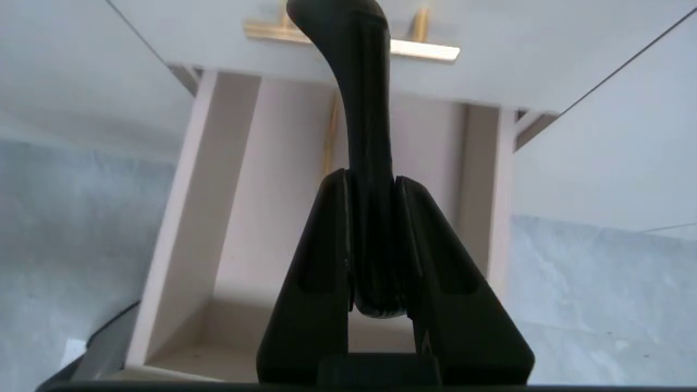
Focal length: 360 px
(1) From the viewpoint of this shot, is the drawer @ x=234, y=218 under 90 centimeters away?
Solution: yes
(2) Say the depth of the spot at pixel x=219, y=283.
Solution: It's 50.4 centimeters away.
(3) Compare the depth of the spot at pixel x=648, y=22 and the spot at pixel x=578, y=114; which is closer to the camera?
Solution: The spot at pixel x=648, y=22 is the nearer one.
